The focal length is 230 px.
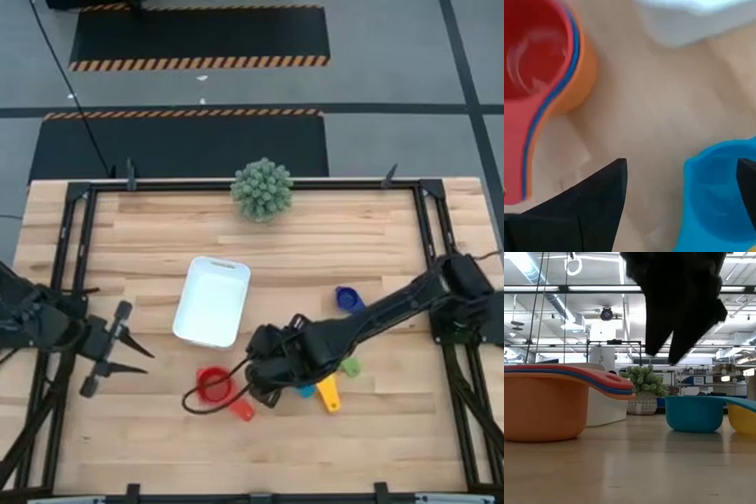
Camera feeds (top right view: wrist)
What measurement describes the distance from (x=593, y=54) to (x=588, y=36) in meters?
0.030

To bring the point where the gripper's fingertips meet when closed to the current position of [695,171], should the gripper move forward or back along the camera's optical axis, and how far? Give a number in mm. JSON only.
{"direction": "forward", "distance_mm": 46}

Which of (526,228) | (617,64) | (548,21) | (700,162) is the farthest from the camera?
(617,64)

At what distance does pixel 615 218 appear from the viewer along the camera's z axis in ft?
0.288

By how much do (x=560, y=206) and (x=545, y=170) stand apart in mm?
150

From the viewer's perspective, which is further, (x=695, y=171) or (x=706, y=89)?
(x=706, y=89)

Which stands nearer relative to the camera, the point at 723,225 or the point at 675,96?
the point at 723,225

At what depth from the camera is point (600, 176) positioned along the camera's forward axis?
0.276ft

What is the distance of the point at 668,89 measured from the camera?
0.635 ft

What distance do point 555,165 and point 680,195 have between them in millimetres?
109

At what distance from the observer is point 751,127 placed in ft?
0.591

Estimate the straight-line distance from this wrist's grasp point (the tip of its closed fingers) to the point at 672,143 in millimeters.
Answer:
84

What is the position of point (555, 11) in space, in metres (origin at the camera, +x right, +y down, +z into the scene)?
(-0.048, -0.075, 0.156)

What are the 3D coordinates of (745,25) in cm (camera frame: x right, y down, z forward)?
(10.2, -8.9, 18.7)

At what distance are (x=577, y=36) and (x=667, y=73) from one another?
0.081m

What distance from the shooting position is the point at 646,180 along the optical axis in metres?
0.190

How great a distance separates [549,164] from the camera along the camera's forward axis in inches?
8.02

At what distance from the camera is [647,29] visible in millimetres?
198

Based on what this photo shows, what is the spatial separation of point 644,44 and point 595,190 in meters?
0.158

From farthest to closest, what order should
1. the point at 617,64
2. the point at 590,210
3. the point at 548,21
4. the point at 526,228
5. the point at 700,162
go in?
the point at 617,64, the point at 548,21, the point at 700,162, the point at 590,210, the point at 526,228

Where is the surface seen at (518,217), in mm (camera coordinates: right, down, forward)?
(-18, 15, 40)

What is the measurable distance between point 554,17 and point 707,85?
128 millimetres

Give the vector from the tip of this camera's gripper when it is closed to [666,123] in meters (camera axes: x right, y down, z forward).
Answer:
(0.004, -0.021, 0.085)

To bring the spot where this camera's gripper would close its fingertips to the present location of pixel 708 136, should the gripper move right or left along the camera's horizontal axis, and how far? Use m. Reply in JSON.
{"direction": "right", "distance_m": 0.040}

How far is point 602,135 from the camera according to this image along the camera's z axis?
0.652ft

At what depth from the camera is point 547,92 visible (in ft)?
0.480

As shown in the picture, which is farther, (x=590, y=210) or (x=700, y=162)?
(x=700, y=162)
